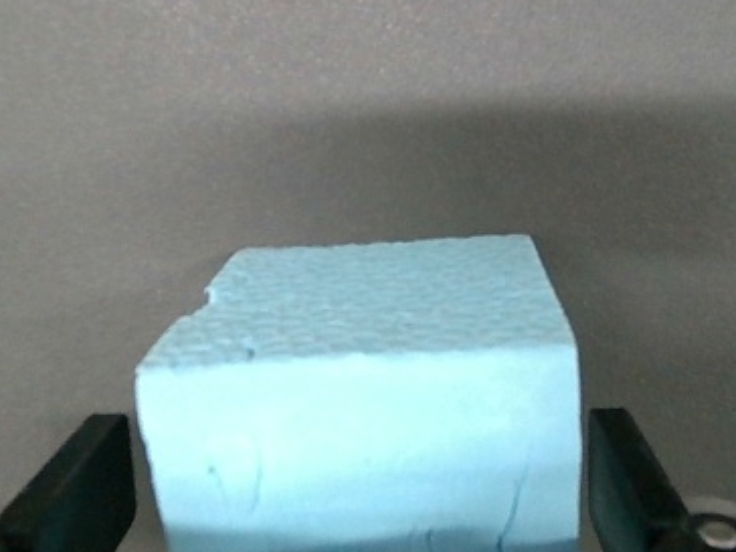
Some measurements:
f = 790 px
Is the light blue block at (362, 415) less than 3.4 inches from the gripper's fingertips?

Yes

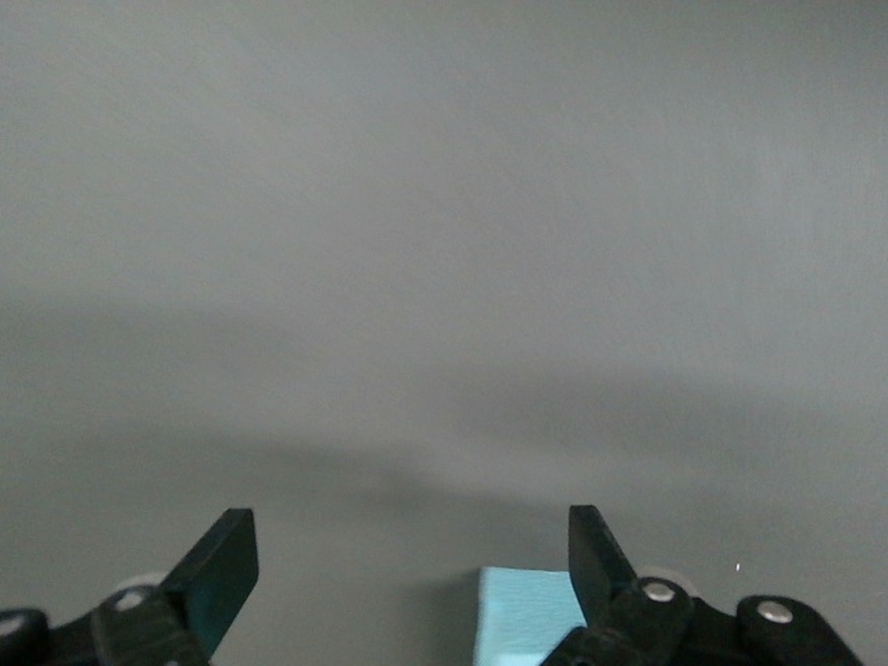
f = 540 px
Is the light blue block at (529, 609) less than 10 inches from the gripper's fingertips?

Yes

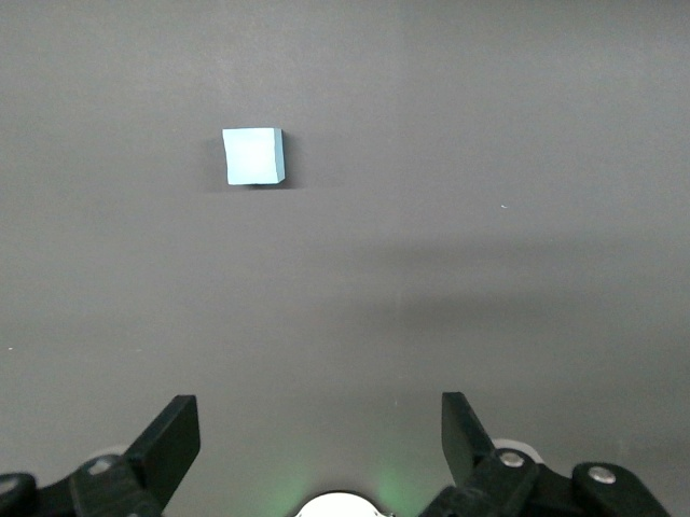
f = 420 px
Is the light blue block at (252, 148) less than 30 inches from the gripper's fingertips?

Yes

